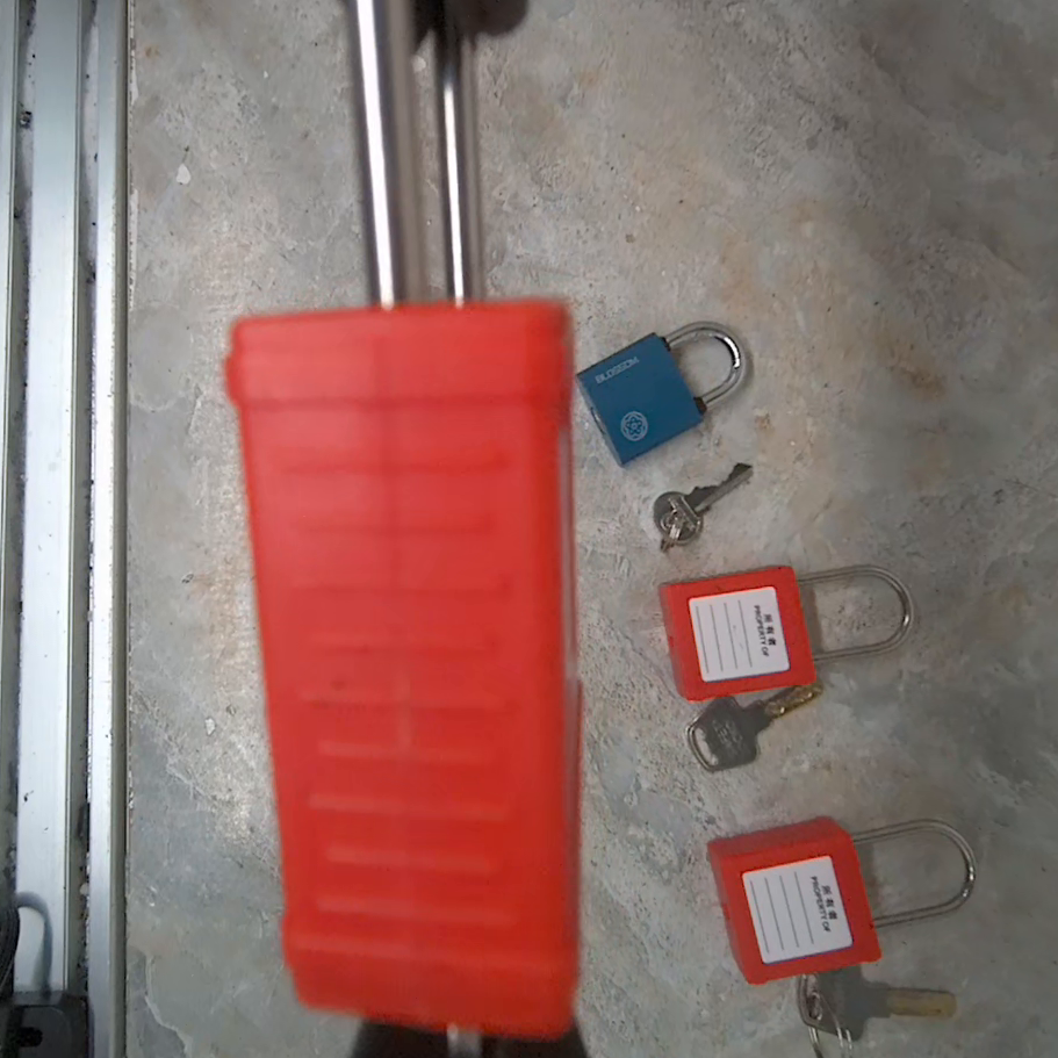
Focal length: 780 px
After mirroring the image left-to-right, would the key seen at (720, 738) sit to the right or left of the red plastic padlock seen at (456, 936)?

Left

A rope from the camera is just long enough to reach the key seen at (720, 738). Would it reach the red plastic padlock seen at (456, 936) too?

Yes

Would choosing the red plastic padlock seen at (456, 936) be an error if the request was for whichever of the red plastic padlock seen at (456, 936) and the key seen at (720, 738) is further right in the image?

Yes

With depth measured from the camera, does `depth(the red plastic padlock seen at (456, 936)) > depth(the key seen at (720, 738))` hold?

No

